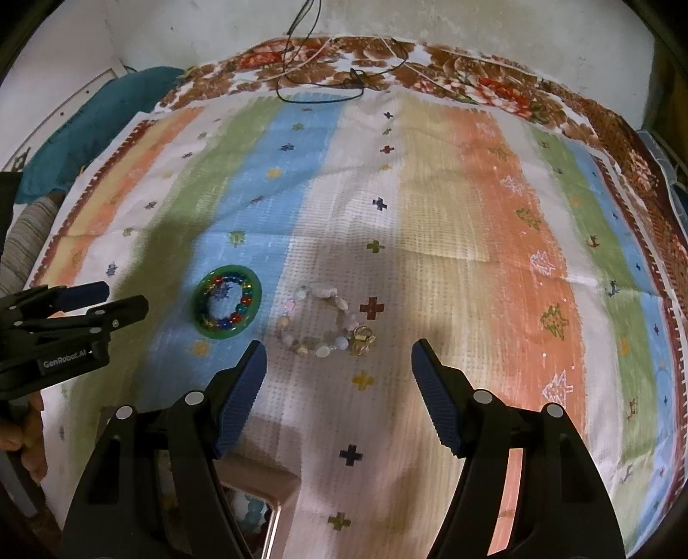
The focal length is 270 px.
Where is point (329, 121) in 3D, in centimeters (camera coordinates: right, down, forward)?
(-2.3, -25.5, 36.9)

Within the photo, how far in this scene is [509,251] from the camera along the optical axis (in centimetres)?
23.5

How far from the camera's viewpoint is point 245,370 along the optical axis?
0.290 feet

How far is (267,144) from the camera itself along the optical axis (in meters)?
0.346

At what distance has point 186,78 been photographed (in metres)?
0.556

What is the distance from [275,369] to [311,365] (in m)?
0.029

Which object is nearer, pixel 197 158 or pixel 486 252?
pixel 486 252

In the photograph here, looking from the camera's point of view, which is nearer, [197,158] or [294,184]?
[294,184]

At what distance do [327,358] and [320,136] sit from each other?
31.0 centimetres

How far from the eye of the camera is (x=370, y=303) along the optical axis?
21.3cm

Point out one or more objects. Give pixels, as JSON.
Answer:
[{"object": "pale bead bracelet", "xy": [320, 320]}]

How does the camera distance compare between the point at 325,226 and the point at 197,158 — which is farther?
the point at 197,158

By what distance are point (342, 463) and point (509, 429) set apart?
13.9cm

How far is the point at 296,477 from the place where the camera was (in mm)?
148

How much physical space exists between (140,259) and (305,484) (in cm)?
29.6

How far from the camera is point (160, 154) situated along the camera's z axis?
0.374m

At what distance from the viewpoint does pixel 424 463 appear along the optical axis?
0.489ft

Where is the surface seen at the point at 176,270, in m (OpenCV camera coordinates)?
(-0.180, -0.011, 0.243)
